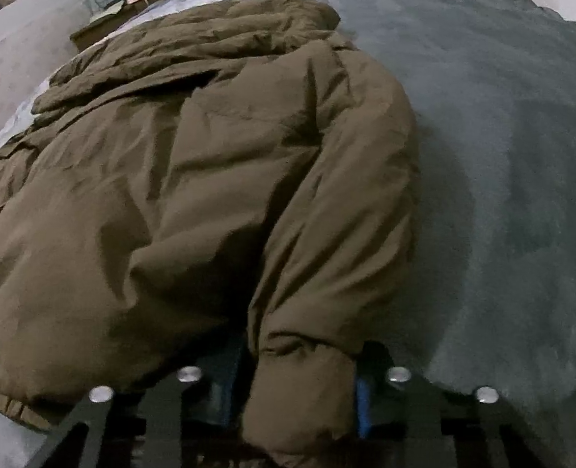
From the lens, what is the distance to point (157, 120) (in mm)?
150

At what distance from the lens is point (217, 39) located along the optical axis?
0.27 meters

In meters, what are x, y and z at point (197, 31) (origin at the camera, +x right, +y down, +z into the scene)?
(-0.105, -0.233, 0.280)

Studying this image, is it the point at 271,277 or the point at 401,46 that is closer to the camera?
the point at 271,277

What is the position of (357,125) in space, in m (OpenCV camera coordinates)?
(0.029, -0.046, 0.121)

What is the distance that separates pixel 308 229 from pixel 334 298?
0.03 metres

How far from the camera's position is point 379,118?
0.390 ft

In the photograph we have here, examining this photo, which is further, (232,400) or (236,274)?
(236,274)

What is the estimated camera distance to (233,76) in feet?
0.61

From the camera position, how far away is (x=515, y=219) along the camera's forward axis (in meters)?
0.12

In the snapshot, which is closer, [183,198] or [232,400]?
[232,400]

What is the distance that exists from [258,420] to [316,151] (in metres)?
0.11

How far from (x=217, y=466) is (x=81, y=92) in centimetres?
40.0

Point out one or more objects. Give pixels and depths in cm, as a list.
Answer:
- nightstand (96, 30): 133.7 cm

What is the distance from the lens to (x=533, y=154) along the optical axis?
0.480ft

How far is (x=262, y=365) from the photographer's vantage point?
0.288 ft

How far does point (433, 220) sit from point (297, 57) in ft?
0.41

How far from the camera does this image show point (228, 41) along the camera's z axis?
0.844ft
